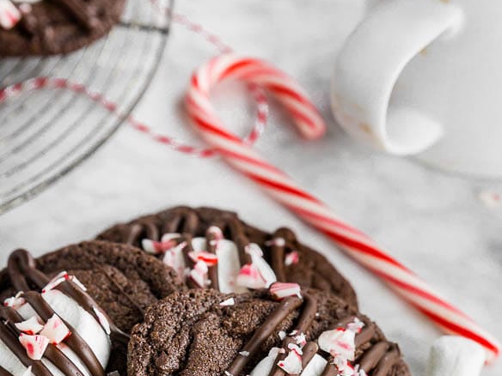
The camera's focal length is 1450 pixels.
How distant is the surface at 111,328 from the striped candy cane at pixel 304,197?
9.5 cm
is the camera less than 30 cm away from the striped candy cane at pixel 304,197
no
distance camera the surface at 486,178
43.9 cm
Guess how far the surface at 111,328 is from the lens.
35.7 cm
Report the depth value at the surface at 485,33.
38.3 cm
